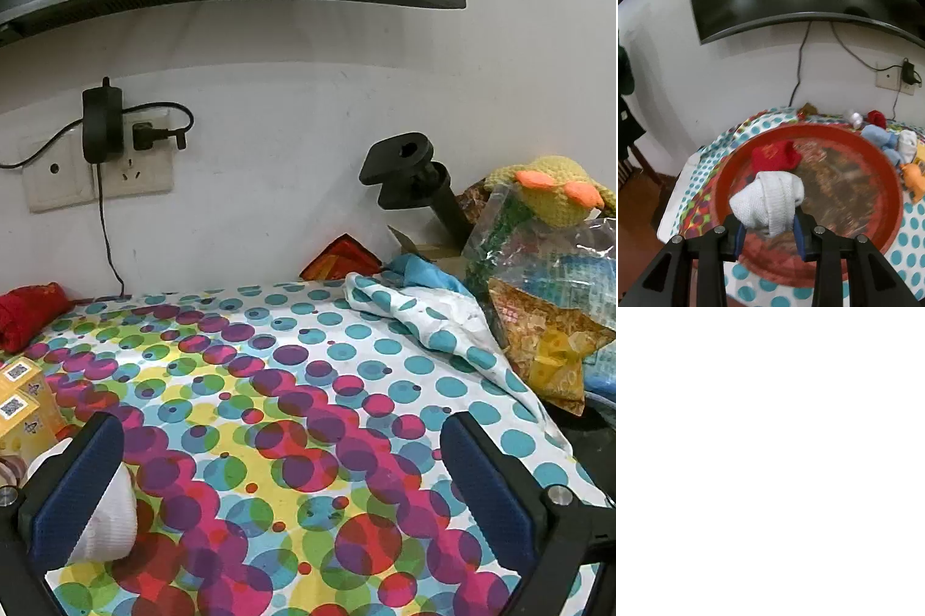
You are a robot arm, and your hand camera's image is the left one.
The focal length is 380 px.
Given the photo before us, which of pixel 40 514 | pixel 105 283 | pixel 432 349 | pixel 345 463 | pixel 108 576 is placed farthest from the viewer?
pixel 105 283

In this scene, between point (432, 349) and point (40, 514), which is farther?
point (432, 349)

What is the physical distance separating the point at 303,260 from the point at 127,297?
0.677 ft

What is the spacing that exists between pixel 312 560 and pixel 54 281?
0.397 meters

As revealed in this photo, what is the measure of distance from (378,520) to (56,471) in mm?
154

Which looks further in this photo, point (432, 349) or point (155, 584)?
point (432, 349)

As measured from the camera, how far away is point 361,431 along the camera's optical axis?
0.739 feet

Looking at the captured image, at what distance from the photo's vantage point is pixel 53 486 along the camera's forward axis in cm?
6.4

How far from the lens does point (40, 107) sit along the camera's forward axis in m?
0.277

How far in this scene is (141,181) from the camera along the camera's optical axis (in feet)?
1.118

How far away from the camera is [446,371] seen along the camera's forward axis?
27.7 cm

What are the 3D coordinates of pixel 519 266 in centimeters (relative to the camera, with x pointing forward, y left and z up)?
(33.9, -21.6, 4.1)

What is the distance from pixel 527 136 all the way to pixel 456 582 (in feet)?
1.677

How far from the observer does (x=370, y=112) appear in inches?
14.35

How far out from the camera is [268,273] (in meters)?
0.423

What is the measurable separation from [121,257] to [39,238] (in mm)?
104

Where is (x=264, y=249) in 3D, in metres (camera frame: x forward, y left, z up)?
(0.409, 0.047, 0.065)

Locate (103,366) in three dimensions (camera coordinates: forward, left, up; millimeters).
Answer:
(280, 170, -50)

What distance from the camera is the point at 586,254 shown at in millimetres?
319

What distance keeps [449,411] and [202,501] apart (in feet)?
0.548

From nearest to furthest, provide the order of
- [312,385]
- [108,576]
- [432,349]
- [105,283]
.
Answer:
1. [108,576]
2. [312,385]
3. [432,349]
4. [105,283]

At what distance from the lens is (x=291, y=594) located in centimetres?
13.0
